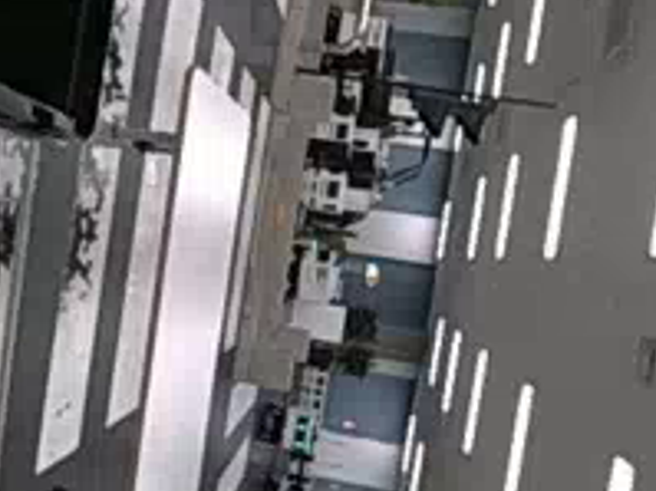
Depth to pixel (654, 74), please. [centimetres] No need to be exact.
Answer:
495 centimetres
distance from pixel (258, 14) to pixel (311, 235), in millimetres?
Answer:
4667 millimetres
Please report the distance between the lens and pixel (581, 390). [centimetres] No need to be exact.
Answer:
524 centimetres
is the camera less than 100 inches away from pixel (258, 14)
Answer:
no
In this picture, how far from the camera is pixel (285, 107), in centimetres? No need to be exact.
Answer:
672 centimetres
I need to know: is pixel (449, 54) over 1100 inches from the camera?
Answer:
no
